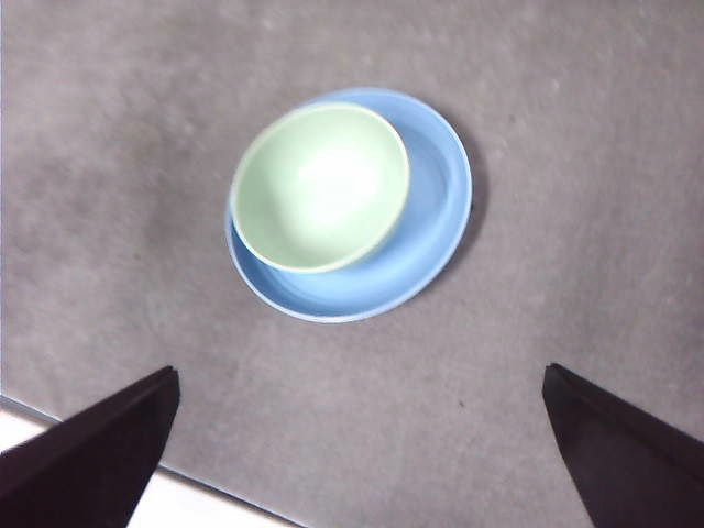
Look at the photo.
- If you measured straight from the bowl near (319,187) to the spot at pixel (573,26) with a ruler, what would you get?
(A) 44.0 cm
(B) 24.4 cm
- (B) 24.4 cm
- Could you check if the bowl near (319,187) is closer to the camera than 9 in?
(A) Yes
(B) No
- (B) No
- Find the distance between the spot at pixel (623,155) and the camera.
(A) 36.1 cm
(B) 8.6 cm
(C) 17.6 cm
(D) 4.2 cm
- (A) 36.1 cm
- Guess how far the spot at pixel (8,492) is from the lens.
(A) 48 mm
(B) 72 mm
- (B) 72 mm
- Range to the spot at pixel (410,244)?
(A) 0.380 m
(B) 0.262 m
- (A) 0.380 m
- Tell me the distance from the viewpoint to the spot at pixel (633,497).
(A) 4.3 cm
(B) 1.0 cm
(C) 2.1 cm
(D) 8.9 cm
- (D) 8.9 cm
